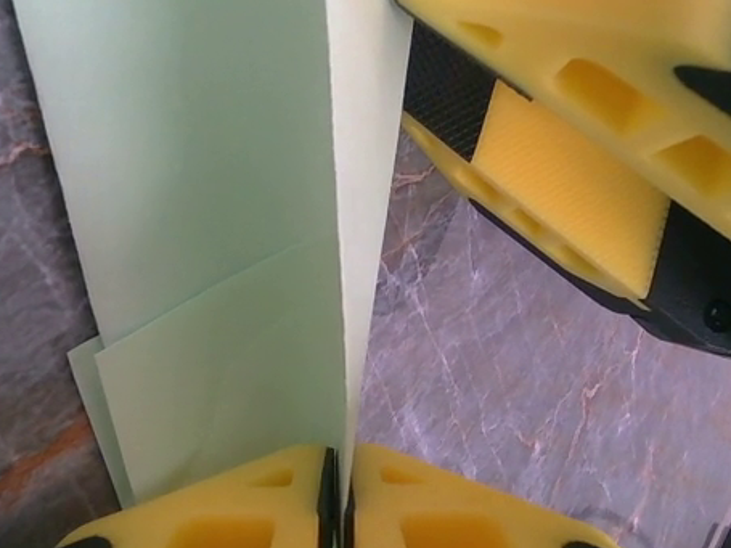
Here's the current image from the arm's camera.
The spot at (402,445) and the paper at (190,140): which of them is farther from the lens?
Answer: the spot at (402,445)
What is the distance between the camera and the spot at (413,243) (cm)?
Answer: 12.3 cm
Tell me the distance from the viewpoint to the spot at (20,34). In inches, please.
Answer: 2.5 in
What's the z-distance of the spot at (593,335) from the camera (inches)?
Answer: 7.9 in
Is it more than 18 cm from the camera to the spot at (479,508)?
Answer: no
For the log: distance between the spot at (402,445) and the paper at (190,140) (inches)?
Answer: 3.0 in
